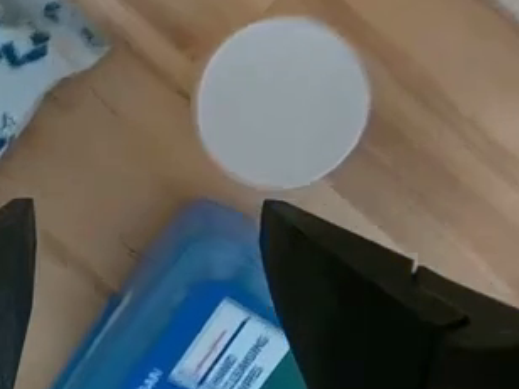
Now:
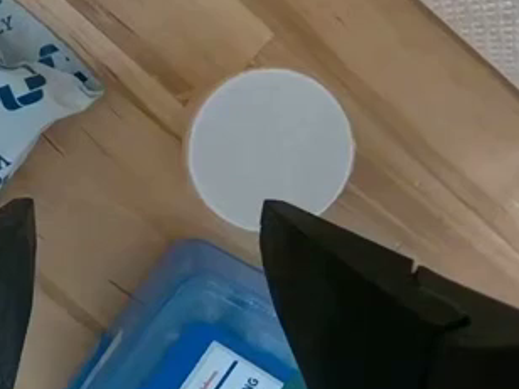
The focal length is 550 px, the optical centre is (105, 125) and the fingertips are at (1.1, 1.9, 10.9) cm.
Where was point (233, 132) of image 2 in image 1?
[243, 86]
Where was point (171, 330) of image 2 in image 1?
[179, 291]
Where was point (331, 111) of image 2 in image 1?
[345, 62]
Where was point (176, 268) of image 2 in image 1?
[184, 229]
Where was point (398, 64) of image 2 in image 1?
[416, 16]
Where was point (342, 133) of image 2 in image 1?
[356, 85]
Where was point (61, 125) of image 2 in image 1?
[67, 83]
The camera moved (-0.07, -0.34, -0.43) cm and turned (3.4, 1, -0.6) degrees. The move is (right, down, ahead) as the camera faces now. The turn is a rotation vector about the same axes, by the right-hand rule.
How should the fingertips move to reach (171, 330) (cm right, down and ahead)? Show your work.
Same point in image 1: (179, 291)
Lens distortion: small
With the camera's turn undone = (179, 291) rotated by (-3.4, -1, 0.6) degrees = (169, 328)
Shift in x = 169 - 171 = -2 px, too small to triangulate
Depth ≈ 17.8 cm
Right of the camera = (x - centre x) * depth / focal length = (171 - 105) * 17.8 / 550 = 2.1 cm
Down from the camera = (y - centre y) * depth / focal length = (330 - 125) * 17.8 / 550 = 6.6 cm
From the fingertips = (right, down, depth) - fingertips = (2.1, 6.6, 17.8) - (1.1, 1.9, 10.9) = (1.0, 4.7, 6.9) cm
Between the fingers? no
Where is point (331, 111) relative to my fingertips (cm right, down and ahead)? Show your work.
Same point in image 1: (345, 62)
Lens distortion: small, but there's too little parallax to triangulate reliably
Depth ≈ 14.6 cm
Right of the camera = (x - centre x) * depth / focal length = (331 - 105) * 14.6 / 550 = 6.0 cm
Down from the camera = (y - centre y) * depth / focal length = (111 - 125) * 14.6 / 550 = -0.4 cm
From the fingertips = (right, down, depth) - fingertips = (6.0, -0.4, 14.6) - (1.1, 1.9, 10.9) = (4.9, -2.3, 3.7) cm
Between the fingers? no
